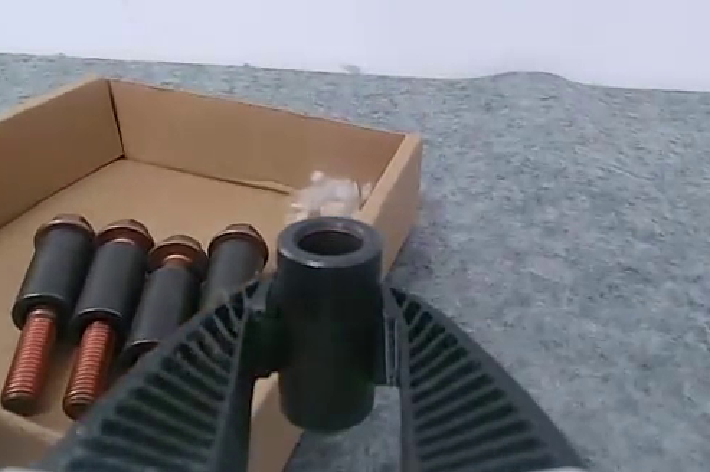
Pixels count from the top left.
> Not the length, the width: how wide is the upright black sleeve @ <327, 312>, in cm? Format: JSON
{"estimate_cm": 1.8}
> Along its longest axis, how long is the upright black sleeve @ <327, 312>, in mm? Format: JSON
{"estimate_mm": 37}
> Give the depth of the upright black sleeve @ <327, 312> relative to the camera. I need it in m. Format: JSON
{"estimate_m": 0.105}
